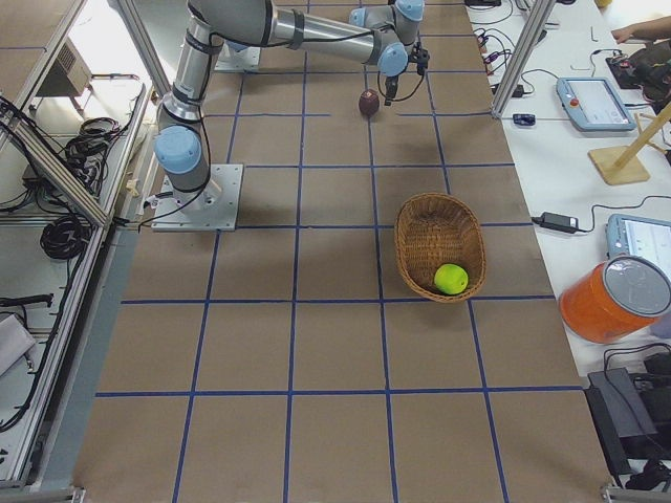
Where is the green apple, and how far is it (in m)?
(451, 279), 0.989 m
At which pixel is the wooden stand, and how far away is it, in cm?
(618, 166), 136.9 cm
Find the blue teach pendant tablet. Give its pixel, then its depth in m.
(591, 105), 1.516 m
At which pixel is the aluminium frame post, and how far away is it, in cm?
(538, 21), 109.9 cm
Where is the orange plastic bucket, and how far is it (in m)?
(615, 298), 0.920 m
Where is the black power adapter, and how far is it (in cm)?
(552, 221), 125.3 cm
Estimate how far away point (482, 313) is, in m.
1.037
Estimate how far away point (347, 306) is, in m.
1.055
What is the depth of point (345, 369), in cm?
97.3
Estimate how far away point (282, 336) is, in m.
1.012
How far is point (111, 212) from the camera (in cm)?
202.7
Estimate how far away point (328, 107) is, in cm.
144.5
